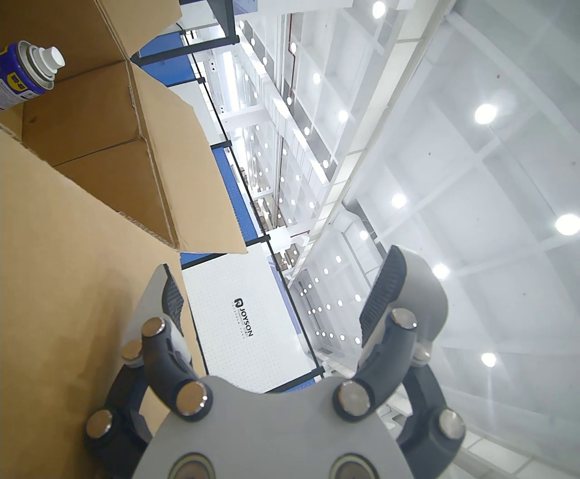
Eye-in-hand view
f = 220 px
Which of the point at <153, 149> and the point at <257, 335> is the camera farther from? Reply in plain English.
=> Comparing the point at <153, 149> with the point at <257, 335>, the object at greater depth is the point at <257, 335>.
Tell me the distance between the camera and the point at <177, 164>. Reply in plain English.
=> The photo places the point at <177, 164> at a depth of 0.9 ft.
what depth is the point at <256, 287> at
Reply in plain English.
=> The point at <256, 287> appears at a camera distance of 7.4 ft.
